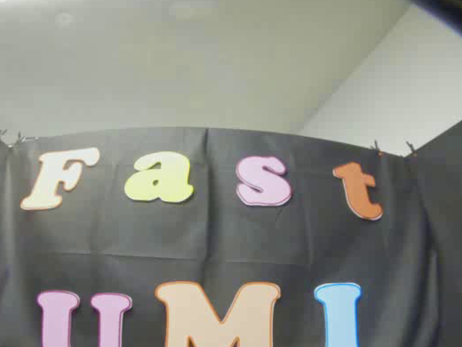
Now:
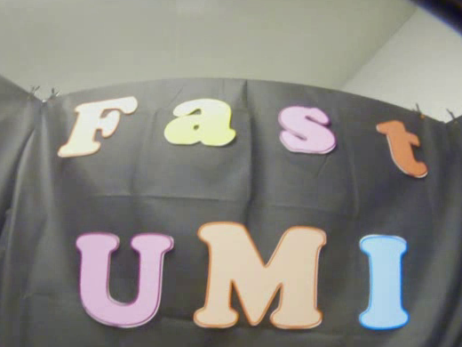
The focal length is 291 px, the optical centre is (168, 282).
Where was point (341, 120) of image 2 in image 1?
[298, 167]
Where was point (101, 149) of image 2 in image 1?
[63, 203]
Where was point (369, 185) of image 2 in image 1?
[323, 234]
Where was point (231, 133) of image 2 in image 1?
[189, 188]
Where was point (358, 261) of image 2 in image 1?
[313, 309]
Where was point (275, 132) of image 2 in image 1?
[233, 185]
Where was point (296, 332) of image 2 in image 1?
out of view
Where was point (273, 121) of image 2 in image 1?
[230, 173]
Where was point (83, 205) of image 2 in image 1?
[45, 261]
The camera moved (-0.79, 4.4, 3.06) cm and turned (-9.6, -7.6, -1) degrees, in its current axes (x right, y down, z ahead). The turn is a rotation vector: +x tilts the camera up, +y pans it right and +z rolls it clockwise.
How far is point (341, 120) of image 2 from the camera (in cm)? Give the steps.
Match in image 1: (298, 167)
Lens distortion: too large to triangulate
Depth by eye ≈ 77.1 cm
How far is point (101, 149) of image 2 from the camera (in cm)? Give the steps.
Match in image 1: (63, 203)
Lens distortion: too large to triangulate
Depth by eye ≈ 94.1 cm
